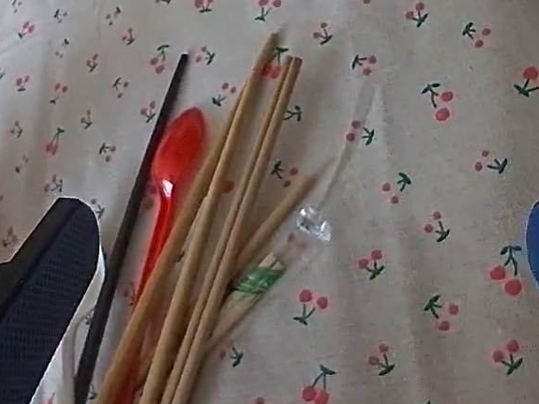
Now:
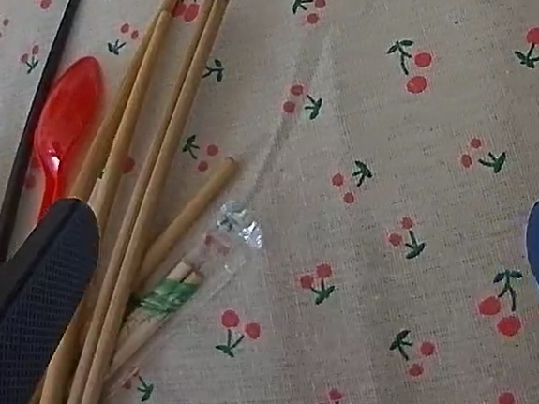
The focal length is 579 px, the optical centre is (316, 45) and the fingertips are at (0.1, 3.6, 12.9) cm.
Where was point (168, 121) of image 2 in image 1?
[258, 153]
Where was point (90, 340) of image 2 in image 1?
[194, 320]
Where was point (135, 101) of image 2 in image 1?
[232, 140]
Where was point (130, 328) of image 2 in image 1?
[228, 308]
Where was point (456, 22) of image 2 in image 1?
[471, 67]
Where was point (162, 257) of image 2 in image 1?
[254, 252]
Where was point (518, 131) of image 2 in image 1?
[517, 143]
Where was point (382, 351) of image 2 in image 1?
[419, 313]
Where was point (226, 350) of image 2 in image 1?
[301, 320]
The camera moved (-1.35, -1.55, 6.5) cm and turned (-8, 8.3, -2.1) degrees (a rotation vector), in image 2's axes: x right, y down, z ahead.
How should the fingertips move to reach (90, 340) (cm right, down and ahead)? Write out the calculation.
Match in image 1: (194, 320)
Lens distortion: too large to triangulate
Depth ≈ 16.3 cm
Right of the camera ≈ -7.5 cm
Down from the camera ≈ 9.8 cm
From the fingertips = (right, down, depth) − fingertips = (-7.5, 9.8, 16.3) − (0.1, 3.6, 12.9) = (-7.6, 6.2, 3.4) cm
If I closed now, would that point be between the fingertips? no
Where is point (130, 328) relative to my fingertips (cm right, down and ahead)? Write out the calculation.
Match in image 1: (228, 308)
Lens distortion: too large to triangulate
Depth ≈ 16.7 cm
Right of the camera ≈ -6.1 cm
Down from the camera ≈ 9.3 cm
From the fingertips = (right, down, depth) − fingertips = (-6.1, 9.3, 16.7) − (0.1, 3.6, 12.9) = (-6.2, 5.7, 3.8) cm
If I closed now, would that point be between the fingertips? no
